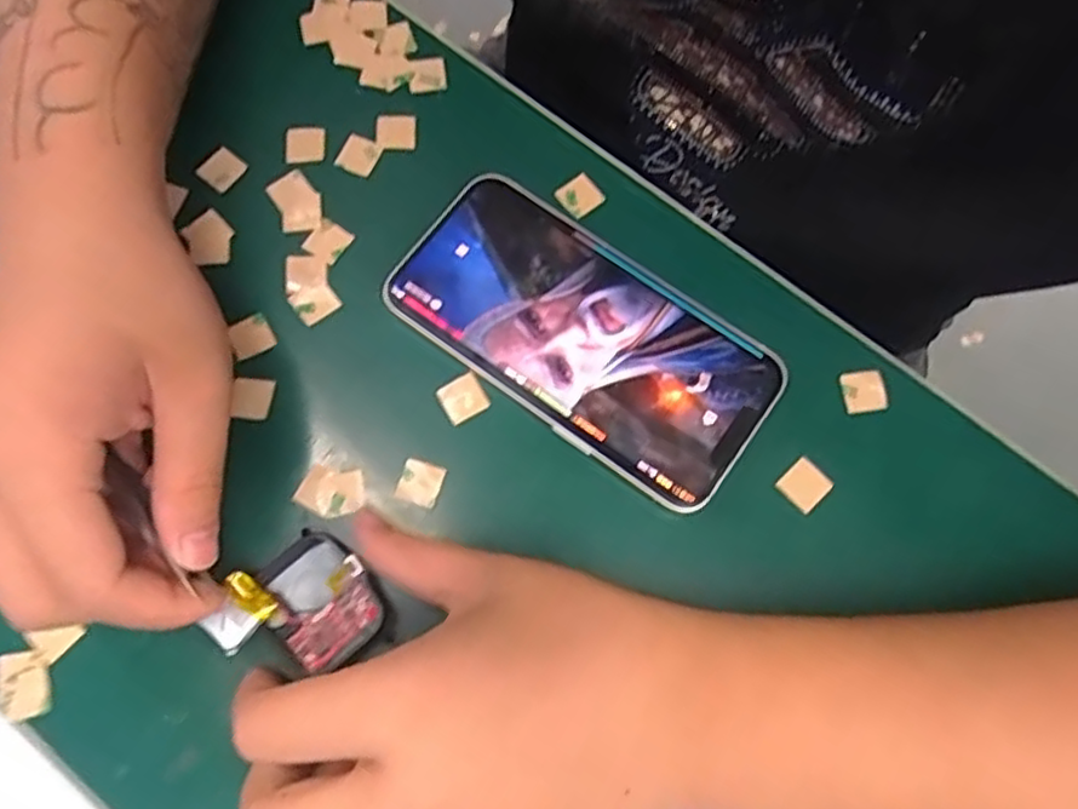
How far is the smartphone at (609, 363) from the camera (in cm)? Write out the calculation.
Edges: (426, 235), (745, 447)
True span across the line of sight: about 14.6 cm
Span in the image = sqrt((745 - 426)^2 + (447 - 235)^2) = 383 px
Focal length: about 770 px
Depth = focal length * true span / span in the image = 770 * 14.6 / 383 = 29.4 cm
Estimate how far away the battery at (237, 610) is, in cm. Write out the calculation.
Edges: (209, 636), (261, 585)
True span across the line of sight: about 2.4 cm
Span in the image = sqrt((261 - 209)^2 + (636 - 585)^2) = 73 px
Depth = focal length * true span / span in the image = 770 * 2.4 / 73 = 25.3 cm
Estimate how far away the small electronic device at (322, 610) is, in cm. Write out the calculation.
Edges: (277, 556), (361, 650)
True span across the line of sight: about 4.3 cm
Span in the image = sqrt((361 - 277)^2 + (650 - 556)^2) = 126 px
Depth = focal length * true span / span in the image = 770 * 4.3 / 126 = 26.3 cm
